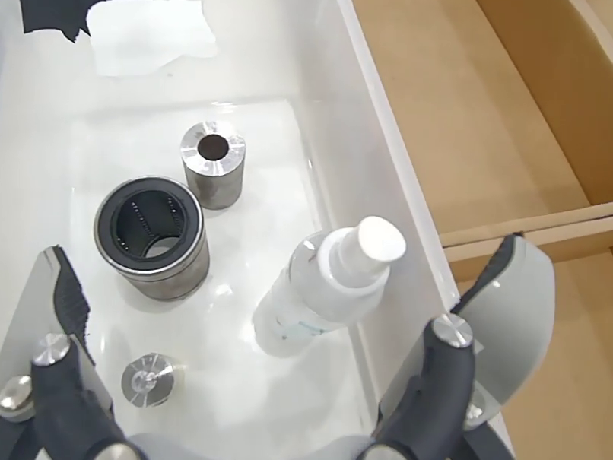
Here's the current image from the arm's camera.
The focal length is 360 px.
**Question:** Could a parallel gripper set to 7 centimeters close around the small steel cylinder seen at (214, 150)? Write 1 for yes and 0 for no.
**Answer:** 1

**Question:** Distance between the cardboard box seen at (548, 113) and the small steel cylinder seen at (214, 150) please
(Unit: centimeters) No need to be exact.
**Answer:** 30

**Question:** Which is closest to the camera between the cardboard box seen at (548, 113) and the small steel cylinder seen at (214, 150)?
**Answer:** small steel cylinder

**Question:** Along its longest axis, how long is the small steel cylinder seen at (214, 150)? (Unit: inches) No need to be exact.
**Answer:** 2

